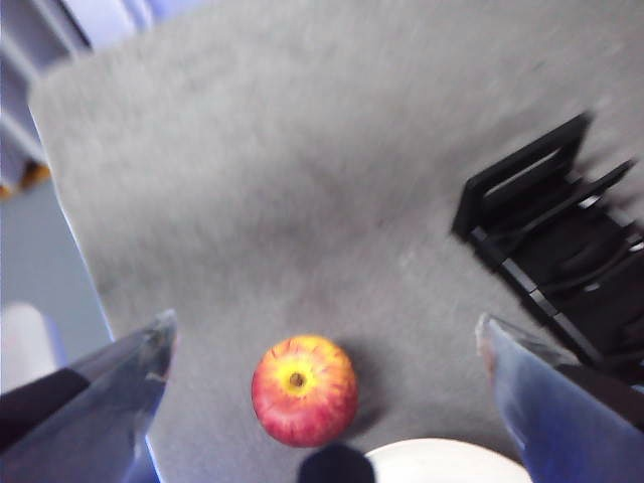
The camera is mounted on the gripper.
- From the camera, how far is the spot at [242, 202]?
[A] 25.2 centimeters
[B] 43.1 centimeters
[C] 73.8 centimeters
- B
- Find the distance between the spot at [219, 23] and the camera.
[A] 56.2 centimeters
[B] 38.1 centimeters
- A
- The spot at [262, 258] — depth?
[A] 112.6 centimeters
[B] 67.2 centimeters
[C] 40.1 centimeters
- C
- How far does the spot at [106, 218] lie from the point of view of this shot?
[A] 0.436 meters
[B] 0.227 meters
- A
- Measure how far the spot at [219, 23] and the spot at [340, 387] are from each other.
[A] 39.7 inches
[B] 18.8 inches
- B
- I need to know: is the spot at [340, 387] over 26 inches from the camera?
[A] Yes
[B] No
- B
